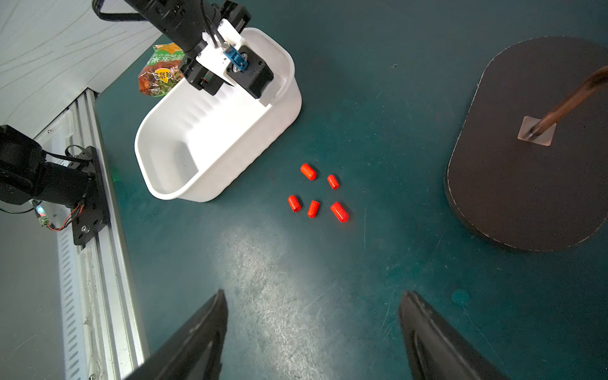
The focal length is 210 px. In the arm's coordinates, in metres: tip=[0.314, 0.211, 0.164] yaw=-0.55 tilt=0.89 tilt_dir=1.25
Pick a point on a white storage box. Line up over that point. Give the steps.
White storage box: pixel (203, 135)
Going straight down, the gripper lands at: (348, 291)
Error right in the picture ≈ -0.243 m
Error up in the picture ≈ 0.233 m
Picture right, in the arm's axes = (cos(yaw), sin(yaw)) = (cos(-0.55), sin(-0.55)) = (0.853, -0.523)
Picture up, in the arm's axes = (-sin(yaw), cos(yaw)) = (0.523, 0.853)
Move = error right × picture right + error up × picture up = -0.243 × (0.853, -0.523) + 0.233 × (0.523, 0.853) = (-0.085, 0.326) m
Goal = tip + move = (0.314, 0.211) + (-0.085, 0.326) = (0.229, 0.537) m
Length of the move = √((-0.085)² + 0.326²) = 0.337 m
Lined up before the move (within 0.02 m)? 0.337 ≥ 0.02, so no
